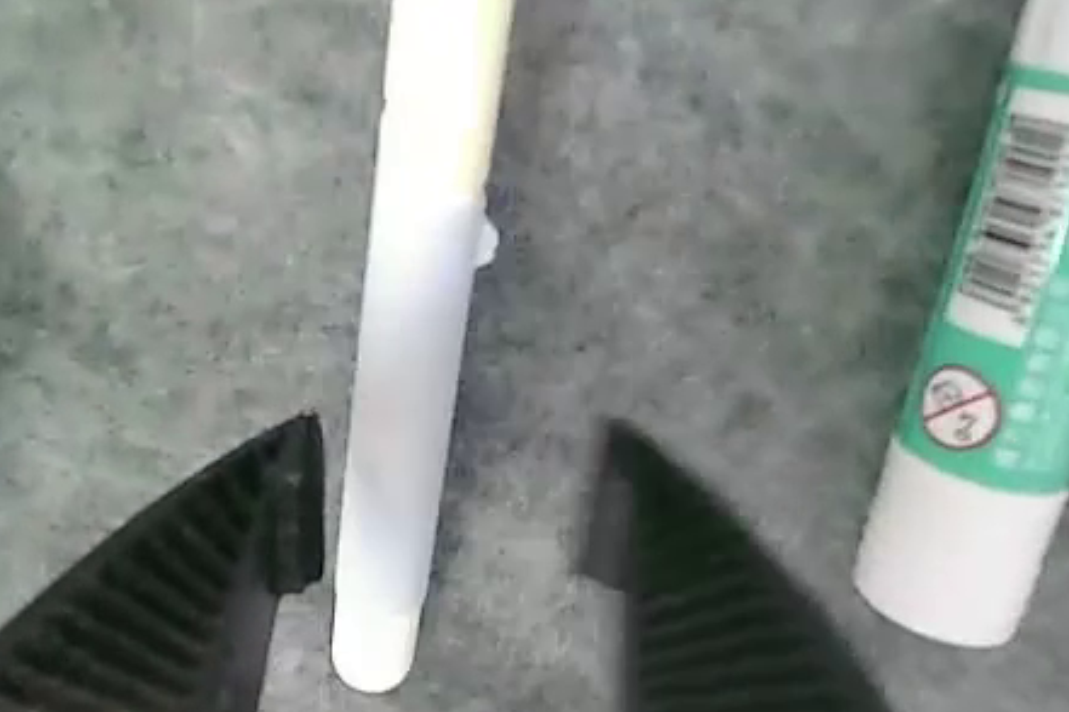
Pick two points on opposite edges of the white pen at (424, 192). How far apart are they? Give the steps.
True size ≈ 1.3 cm
Endpoints: (373, 187), (487, 200)
Apparent size = sqrt((487 - 373)^2 + (200 - 187)^2) = 115 px
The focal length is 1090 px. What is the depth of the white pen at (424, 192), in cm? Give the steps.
Distance = focal length * true size / apparent size = 1090 * 1.3 / 115 = 12.3 cm
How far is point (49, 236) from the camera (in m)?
0.14
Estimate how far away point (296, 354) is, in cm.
14.1
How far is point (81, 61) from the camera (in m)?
0.13
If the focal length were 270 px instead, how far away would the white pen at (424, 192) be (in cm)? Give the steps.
Distance = focal length * true size / apparent size = 270 * 1.3 / 115 = 3.1 cm
